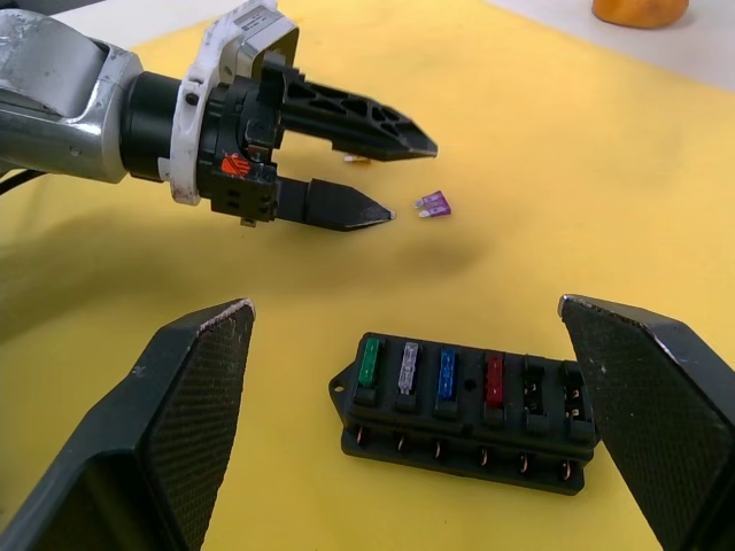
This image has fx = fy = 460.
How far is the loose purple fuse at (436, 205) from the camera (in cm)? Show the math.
Real size ≈ 2.0 cm
Edges: (418, 213), (447, 201)
Size in pixels = sqrt((447 - 418)^2 + (213 - 201)^2) = 31 px
Distance from the camera = focal length * real size / size in pixels = 460 * 2.0 / 31 = 29.7 cm
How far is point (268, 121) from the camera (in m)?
0.203
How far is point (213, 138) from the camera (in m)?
0.202
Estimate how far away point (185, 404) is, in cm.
6.7
